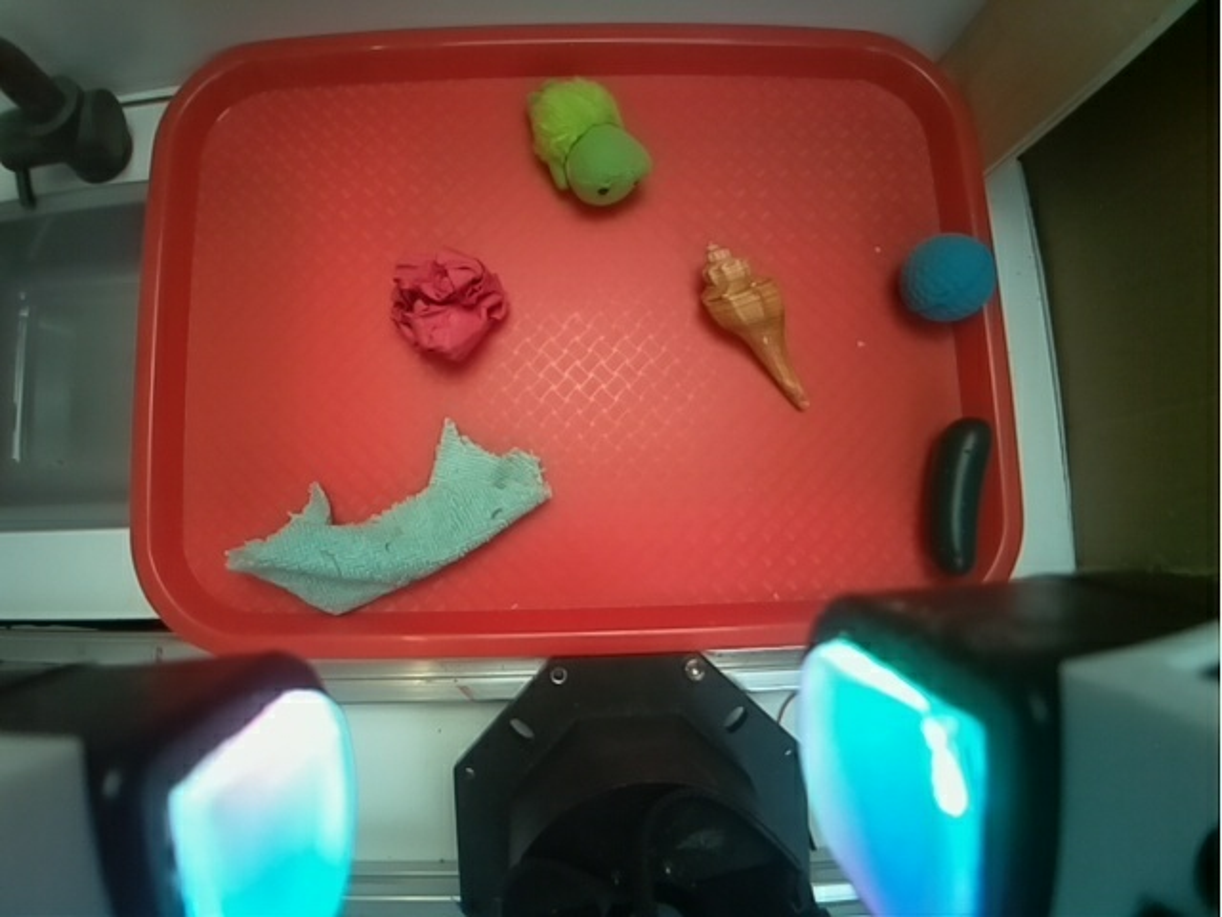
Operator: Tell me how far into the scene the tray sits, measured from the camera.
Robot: It's 11.8 inches away.
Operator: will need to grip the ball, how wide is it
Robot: 1.7 inches wide.
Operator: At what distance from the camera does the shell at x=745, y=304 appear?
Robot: I'd say 11.4 inches.
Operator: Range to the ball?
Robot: Around 11.2 inches.
